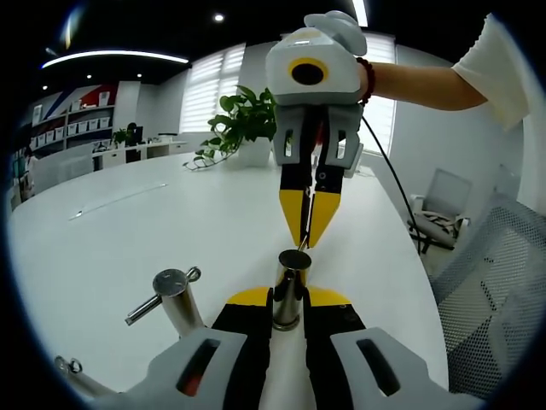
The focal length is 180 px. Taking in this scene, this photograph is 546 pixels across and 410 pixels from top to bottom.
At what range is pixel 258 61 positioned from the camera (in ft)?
7.237

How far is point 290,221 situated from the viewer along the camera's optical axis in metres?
0.144

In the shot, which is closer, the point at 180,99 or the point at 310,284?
the point at 310,284

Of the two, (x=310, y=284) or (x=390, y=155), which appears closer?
(x=310, y=284)

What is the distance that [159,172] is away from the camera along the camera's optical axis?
504 mm

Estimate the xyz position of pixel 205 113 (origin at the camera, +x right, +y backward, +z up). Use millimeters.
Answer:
(-1598, -2982, 1881)

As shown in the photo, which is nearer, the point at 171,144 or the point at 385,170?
the point at 385,170

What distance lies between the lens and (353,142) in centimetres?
13.3

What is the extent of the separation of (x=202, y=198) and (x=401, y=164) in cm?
223.1

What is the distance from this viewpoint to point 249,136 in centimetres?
64.2

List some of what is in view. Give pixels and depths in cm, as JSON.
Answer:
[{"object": "upright metal pin", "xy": [290, 287], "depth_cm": 10.1}]

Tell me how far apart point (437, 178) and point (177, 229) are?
1.951m

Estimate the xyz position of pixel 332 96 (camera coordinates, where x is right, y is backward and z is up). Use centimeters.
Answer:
(3.8, -12.2, 9.0)

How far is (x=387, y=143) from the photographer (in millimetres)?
1871

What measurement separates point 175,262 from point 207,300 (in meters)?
0.065

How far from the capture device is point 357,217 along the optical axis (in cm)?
35.1

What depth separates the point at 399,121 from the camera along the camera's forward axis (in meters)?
1.690

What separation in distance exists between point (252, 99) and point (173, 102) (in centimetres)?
428.8
